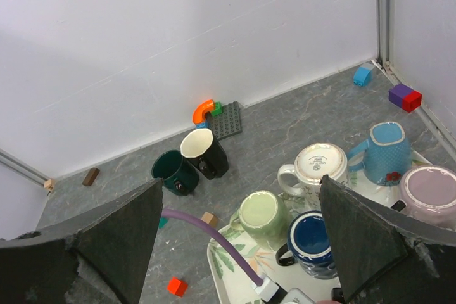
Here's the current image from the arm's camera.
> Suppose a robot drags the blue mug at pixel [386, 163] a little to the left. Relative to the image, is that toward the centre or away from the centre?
toward the centre
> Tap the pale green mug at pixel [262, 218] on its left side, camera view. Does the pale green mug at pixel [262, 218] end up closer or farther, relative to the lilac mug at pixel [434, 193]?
closer
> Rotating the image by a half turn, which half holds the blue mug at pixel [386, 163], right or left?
left
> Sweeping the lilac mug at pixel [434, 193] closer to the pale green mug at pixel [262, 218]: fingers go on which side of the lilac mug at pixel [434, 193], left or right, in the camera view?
right
